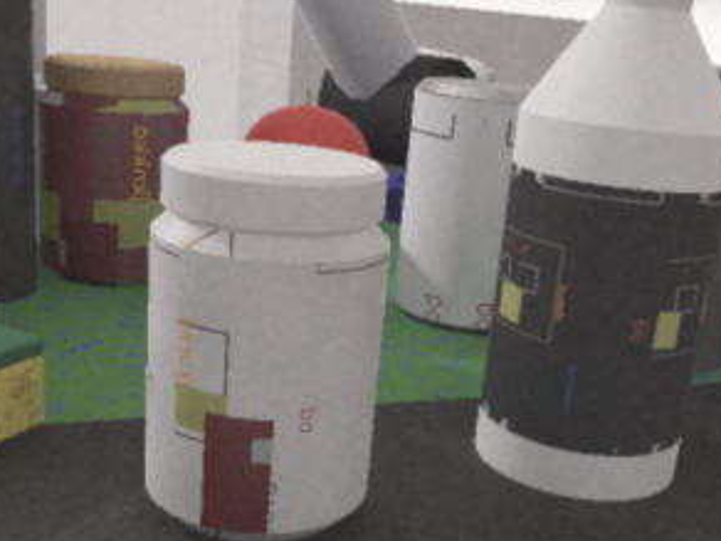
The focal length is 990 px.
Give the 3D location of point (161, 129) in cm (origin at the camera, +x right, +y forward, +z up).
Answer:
(-9.2, 46.5, 6.5)

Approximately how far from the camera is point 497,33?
1883mm

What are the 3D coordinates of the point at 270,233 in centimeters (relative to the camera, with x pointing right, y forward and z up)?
(-2.2, 23.8, 0.9)

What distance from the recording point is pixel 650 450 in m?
0.303

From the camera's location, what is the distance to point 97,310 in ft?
1.453

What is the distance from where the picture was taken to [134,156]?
1.508ft

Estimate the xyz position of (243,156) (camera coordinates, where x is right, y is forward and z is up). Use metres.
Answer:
(-0.030, 0.257, 0.029)

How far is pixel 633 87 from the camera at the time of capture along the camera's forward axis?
0.279 metres

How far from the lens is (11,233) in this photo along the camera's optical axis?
0.435m

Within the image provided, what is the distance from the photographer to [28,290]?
45.2 centimetres

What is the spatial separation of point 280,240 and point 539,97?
0.339 ft

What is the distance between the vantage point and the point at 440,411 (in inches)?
14.27

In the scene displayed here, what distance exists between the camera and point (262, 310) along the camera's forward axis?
0.784ft
